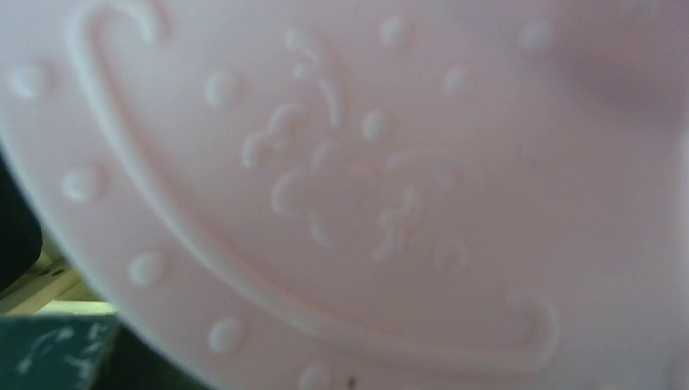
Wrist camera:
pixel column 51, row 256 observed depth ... 0.406 m
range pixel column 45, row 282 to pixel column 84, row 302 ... 0.058 m
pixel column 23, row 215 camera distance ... 0.340 m
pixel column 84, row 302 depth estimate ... 0.352 m
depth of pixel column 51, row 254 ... 0.405 m
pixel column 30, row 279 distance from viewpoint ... 0.381 m
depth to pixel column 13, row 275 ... 0.349 m
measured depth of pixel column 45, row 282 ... 0.369 m
